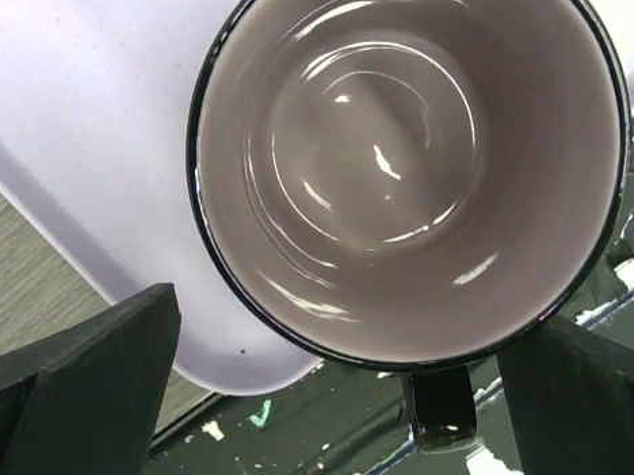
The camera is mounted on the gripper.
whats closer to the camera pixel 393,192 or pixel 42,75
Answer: pixel 393,192
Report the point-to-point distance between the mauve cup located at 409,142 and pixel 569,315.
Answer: Around 4.5 in, point to point.
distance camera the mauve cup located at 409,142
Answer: Its depth is about 5.4 in.
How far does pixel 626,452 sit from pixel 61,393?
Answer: Somewhere around 3.6 in.
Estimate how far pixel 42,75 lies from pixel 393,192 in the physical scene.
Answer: ~5.1 in
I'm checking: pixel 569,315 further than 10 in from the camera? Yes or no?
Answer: no
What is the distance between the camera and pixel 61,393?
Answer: I'd say 3.5 in.
